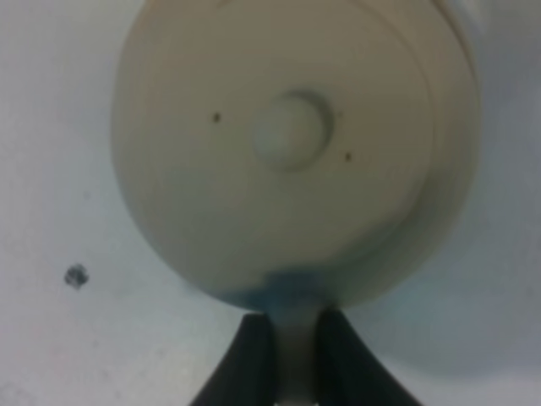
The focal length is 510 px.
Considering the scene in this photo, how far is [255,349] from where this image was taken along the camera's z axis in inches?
3.83

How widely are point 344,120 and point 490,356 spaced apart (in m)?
0.086

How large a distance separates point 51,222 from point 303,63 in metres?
0.099

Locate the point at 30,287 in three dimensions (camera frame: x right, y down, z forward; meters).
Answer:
(-0.080, 0.027, 0.174)

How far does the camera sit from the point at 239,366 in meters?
0.091

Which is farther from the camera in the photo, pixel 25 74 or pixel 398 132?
pixel 25 74

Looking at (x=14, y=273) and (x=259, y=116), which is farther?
(x=14, y=273)

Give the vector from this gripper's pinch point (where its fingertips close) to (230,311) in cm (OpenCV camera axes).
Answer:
(-1.7, 0.4, 4.7)

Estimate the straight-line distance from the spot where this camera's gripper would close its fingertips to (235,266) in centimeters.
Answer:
3.6

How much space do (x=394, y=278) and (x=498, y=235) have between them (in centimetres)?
3.5

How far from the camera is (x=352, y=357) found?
0.304 ft

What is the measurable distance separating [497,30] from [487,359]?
0.101m

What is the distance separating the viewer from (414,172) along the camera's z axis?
14.6 centimetres

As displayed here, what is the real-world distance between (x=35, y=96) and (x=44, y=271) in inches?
2.31

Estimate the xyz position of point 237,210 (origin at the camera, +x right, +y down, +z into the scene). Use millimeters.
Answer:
(-9, 1, 147)

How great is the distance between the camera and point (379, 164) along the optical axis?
14.4 cm

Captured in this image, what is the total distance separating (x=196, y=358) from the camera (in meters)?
0.168

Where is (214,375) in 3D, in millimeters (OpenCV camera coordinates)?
(-10, 30, 90)

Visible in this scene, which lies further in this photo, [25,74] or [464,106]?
[25,74]

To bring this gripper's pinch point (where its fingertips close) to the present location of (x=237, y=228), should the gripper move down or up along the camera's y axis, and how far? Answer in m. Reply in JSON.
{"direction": "up", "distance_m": 0.024}

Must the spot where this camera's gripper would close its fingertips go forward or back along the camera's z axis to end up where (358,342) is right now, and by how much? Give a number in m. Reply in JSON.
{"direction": "back", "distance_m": 0.021}

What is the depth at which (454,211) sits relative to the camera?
15.5cm

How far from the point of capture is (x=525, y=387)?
15.8 centimetres

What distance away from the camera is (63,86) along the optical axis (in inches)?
6.78

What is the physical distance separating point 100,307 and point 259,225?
0.065 m
